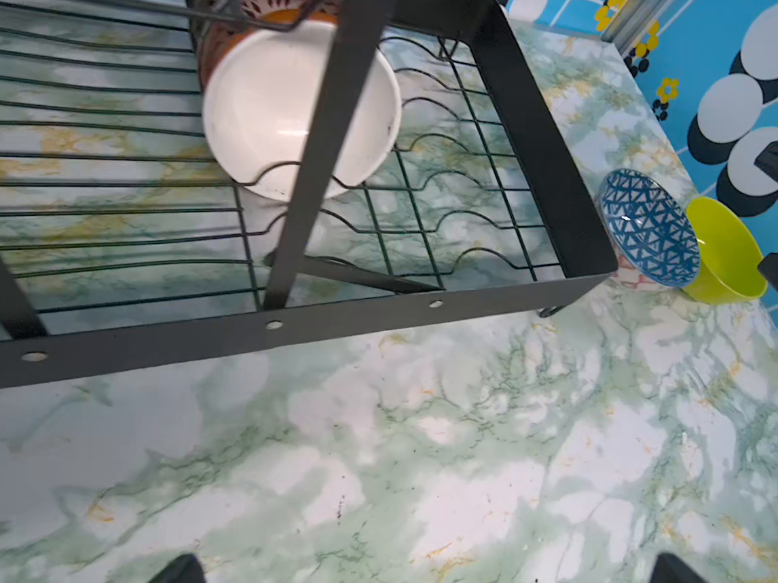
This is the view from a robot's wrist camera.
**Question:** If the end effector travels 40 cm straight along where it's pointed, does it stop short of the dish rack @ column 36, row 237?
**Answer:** No.

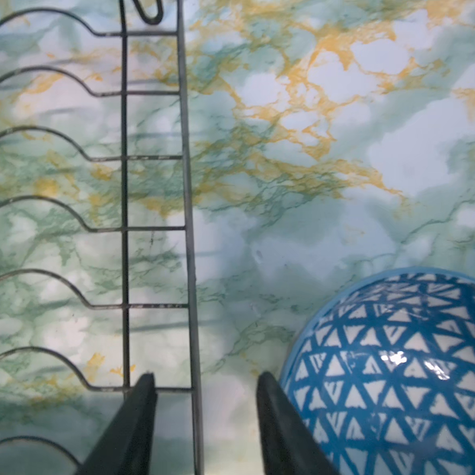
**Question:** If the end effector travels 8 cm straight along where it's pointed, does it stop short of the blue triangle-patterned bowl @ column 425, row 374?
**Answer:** No.

